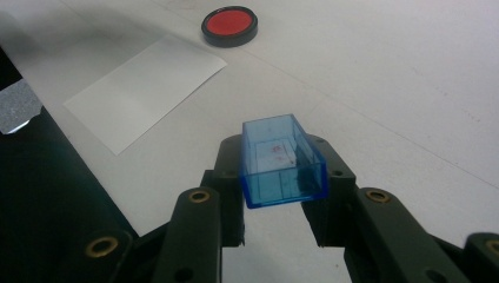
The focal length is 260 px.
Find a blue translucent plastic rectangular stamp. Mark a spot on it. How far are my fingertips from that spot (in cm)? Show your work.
Where the fingertips would meet: at (269, 156), depth ≈ 11.2 cm
Blue translucent plastic rectangular stamp: at (283, 173), depth ≈ 7.6 cm
Ahead = object depth − fingertip depth = 7.6 − 11.2 = -3.6 cm
Right of the fingertips ≈ 0.1 cm
Down from the fingertips ≈ 0.3 cm
Distance = √(ahead² + right² + down²) = √((-3.6)² + 0.1² + 0.3²) = 3.6 cm
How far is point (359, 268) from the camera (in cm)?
6.6
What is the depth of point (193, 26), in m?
0.33
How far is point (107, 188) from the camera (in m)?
0.21
